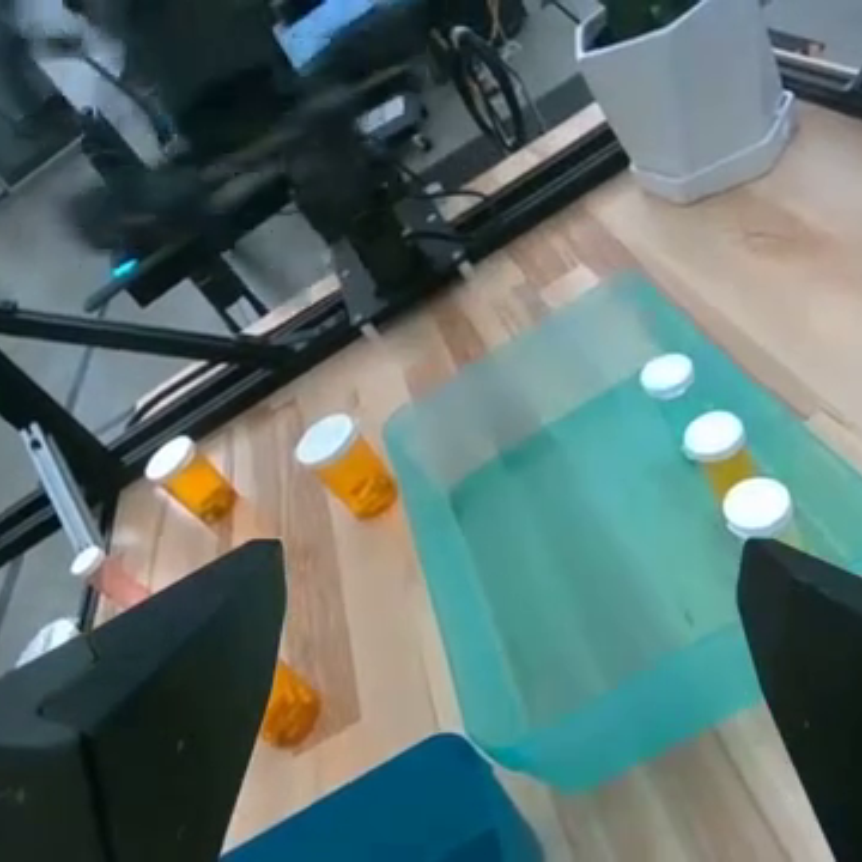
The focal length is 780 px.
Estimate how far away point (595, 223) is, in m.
0.682
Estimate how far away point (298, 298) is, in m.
0.892
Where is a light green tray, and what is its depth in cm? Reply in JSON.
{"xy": [578, 549], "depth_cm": 44.1}
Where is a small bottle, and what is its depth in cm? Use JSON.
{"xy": [717, 432], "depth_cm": 36.0}
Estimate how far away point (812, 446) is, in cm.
32.7
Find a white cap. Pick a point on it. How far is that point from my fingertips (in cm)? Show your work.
Where the fingertips would meet: at (512, 575), depth ≈ 10.9 cm
White cap: at (757, 504), depth ≈ 32.2 cm
Forward = object depth − fingertip depth = 32.2 − 10.9 = 21.3 cm
Right of the fingertips ≈ 12.3 cm
Down from the fingertips ≈ 0.7 cm
Straight-line distance = √(forward² + right² + down²) = √(21.3² + 12.3² + 0.7²) = 24.6 cm
